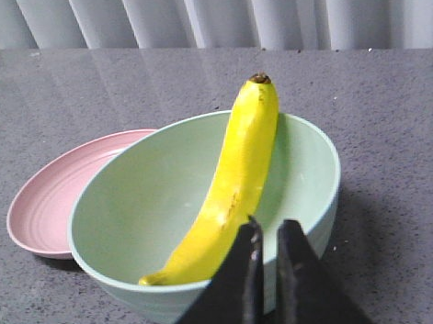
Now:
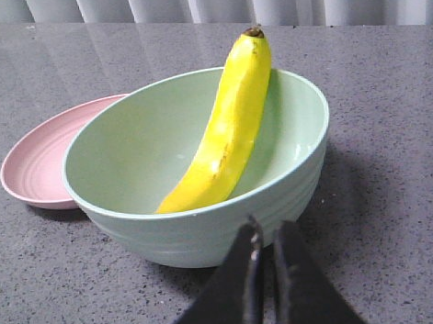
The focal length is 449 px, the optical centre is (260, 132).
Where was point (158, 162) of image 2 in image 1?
[165, 208]
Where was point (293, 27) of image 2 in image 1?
[298, 51]
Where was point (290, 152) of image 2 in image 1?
[301, 198]
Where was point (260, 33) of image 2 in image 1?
[266, 79]
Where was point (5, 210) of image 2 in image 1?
[12, 258]
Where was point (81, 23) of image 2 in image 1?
[85, 49]
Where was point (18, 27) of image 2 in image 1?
[23, 55]
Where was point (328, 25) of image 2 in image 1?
[333, 49]
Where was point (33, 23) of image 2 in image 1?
[37, 49]
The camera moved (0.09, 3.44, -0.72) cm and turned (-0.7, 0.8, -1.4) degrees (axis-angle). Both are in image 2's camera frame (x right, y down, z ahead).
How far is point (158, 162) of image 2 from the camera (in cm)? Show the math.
In image 1: (165, 208)
Lens distortion: small
Corrected for the turn = (165, 208) rotated by (0.7, -0.8, 1.4) degrees = (157, 200)
Disparity in y = 200 - 162 = 38 px
Pixels from centre = 200 - 132 = 68 px
Depth = (focal length · move down - pixels from centre · move ahead) / disparity = (449 · 3.44 - 68 · (-0.72)) / 38 = (1544.56 - (-48.96)) / 38 = 1593.52 / 38 = 41.9 cm
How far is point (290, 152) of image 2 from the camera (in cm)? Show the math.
In image 1: (301, 198)
Lens distortion: small
Corrected for the turn = (301, 198) rotated by (0.7, -0.8, 1.4) degrees = (293, 193)
Disparity in y = 193 - 152 = 41 px
Pixels from centre = 193 - 132 = 61 px
Depth = (focal length · move down - pixels from centre · move ahead) / disparity = (449 · 3.44 - 61 · (-0.72)) / 41 = (1544.56 - (-43.92)) / 41 = 1588.48 / 41 = 38.7 cm
